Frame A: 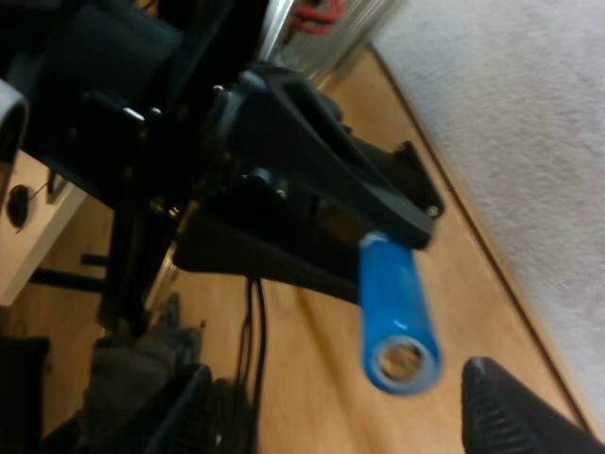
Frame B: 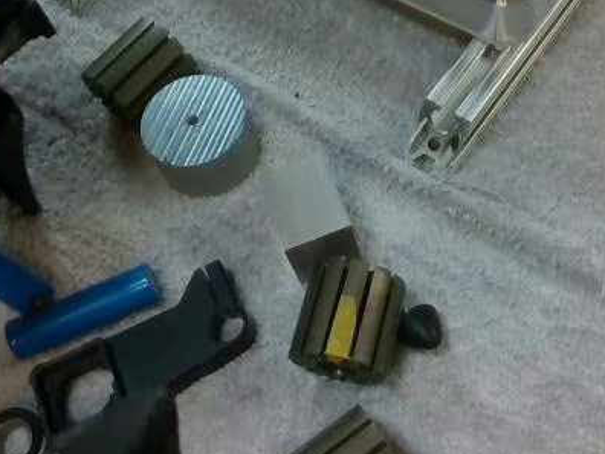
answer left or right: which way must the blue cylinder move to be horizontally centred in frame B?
right
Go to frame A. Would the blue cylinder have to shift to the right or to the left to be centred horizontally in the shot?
left
